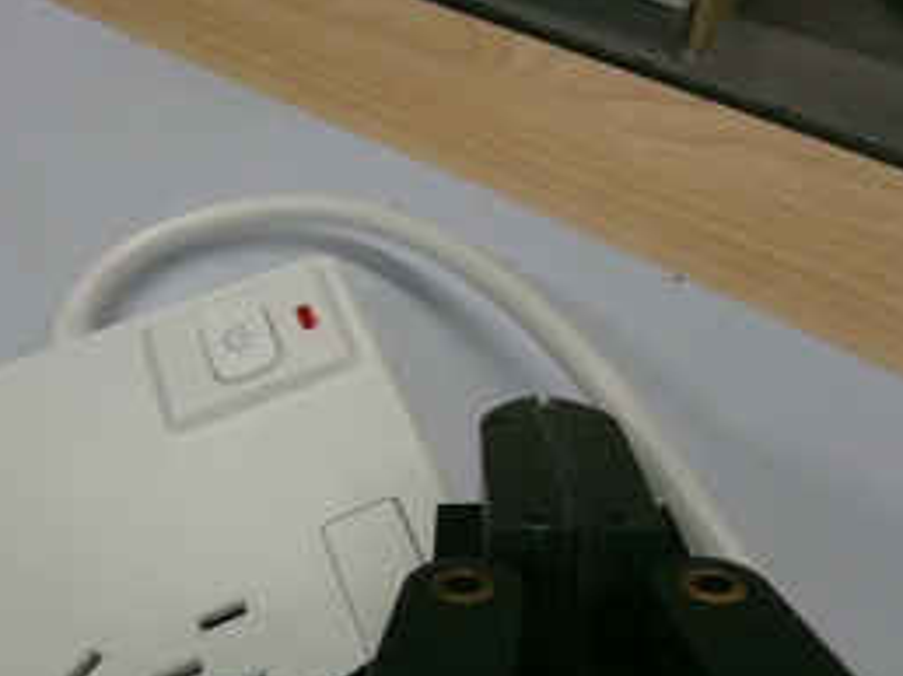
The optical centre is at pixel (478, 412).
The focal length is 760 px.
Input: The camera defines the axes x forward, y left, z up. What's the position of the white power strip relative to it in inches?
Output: [5.3, 2.0, -0.5]
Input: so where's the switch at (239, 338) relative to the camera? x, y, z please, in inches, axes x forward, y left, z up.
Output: [5.9, 1.8, 0.6]
